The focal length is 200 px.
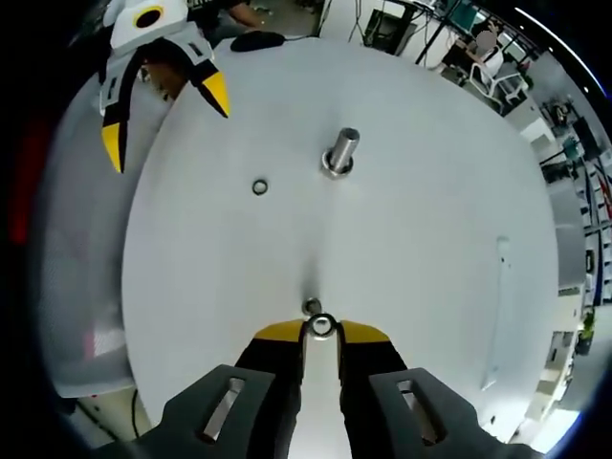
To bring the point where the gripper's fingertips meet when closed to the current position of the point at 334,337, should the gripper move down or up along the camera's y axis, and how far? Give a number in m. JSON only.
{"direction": "down", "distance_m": 0.044}

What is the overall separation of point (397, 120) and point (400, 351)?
32.3 centimetres

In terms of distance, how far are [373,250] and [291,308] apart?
0.106 metres

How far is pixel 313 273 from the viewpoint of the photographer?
0.200 m

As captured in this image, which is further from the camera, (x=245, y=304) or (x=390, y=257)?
(x=390, y=257)

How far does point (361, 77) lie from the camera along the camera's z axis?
0.278 metres

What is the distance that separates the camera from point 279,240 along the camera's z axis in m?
0.202

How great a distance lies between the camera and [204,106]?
227 mm

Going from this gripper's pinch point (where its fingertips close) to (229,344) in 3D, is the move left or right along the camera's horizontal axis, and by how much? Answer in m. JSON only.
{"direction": "left", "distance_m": 0.090}

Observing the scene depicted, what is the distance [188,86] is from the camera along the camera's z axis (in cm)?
23.4

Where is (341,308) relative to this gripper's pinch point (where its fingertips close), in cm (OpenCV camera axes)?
(2.6, 1.4, 7.1)

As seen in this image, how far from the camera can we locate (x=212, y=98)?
5.61 inches

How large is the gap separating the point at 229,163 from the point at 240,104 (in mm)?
104

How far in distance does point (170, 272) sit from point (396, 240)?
0.841ft

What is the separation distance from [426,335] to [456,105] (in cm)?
48.7

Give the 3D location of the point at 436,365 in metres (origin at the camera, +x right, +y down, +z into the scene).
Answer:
(0.167, 0.179, 0.193)

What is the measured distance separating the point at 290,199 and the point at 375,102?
0.219 metres

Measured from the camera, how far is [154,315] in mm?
166

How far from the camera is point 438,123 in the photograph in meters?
0.281

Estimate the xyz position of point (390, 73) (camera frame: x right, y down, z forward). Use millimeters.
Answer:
(160, -331, 298)

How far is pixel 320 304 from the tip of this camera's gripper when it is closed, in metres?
0.066

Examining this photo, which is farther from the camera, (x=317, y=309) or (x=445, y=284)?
(x=445, y=284)

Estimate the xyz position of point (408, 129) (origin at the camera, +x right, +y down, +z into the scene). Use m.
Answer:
(0.150, -0.162, 0.262)

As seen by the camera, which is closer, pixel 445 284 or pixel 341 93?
pixel 445 284

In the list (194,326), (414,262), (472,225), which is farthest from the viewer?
(472,225)

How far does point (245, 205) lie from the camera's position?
0.205 meters

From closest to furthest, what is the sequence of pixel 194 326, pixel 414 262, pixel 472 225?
pixel 194 326 < pixel 414 262 < pixel 472 225
